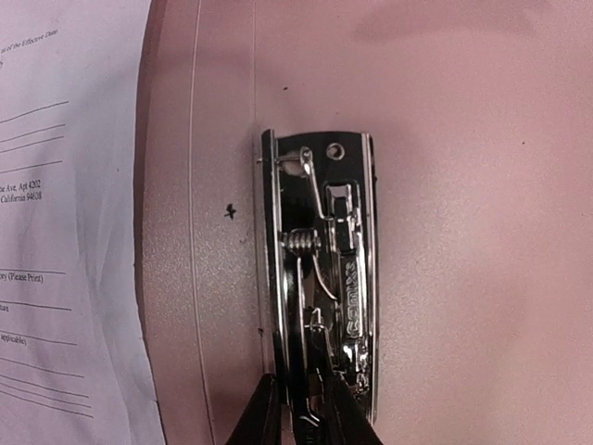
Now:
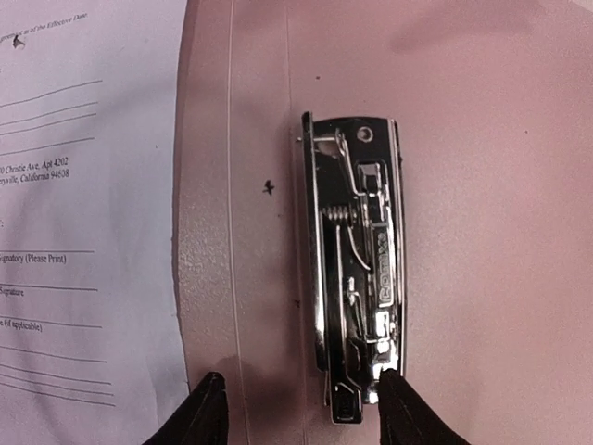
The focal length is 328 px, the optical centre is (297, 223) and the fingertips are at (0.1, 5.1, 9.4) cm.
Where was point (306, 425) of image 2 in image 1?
out of view
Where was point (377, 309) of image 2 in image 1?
[344, 340]
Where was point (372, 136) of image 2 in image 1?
[343, 154]
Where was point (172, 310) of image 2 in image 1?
[139, 333]
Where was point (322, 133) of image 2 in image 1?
[289, 151]
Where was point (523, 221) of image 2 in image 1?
[515, 240]
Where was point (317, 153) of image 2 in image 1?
[282, 173]
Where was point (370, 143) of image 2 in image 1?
[341, 161]
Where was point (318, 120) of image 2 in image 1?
[284, 136]
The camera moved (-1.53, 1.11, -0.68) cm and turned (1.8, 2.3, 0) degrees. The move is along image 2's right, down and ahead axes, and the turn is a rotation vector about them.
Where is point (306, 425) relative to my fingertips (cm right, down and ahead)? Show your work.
In image 1: out of view, so can't triangulate
Depth ≈ 10.3 cm
Right of the camera ≈ 0.3 cm
Down from the camera ≈ 7.3 cm
From the fingertips = (right, down, depth) − fingertips = (0.3, 7.3, 10.3) − (0.1, 5.1, 9.4) = (0.2, 2.2, 0.9) cm
Between the fingers? no
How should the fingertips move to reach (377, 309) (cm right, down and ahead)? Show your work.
In image 1: (344, 340)
Lens distortion: small
Corrected for the turn = (344, 340) rotated by (-1.8, -2.3, 0) degrees = (331, 351)
Parallax in x = 331 − 377 = -46 px
Pixels from centre = 331 − 297 = 34 px
Depth = (focal length × move right − pixels from centre × move ahead) ÷ parallax = (328 × (-1.53) − 34 × (-0.68)) ÷ (-46) = (-501.84 − (-23.12)) ÷ (-46) = -478.72 ÷ (-46) = 10.4 cm
Right of the camera ≈ 2.7 cm
Down from the camera ≈ 2.8 cm
From the fingertips = (right, down, depth) − fingertips = (2.7, 2.8, 10.4) − (0.1, 5.1, 9.4) = (2.6, -2.3, 1.0) cm
Between the fingers? no
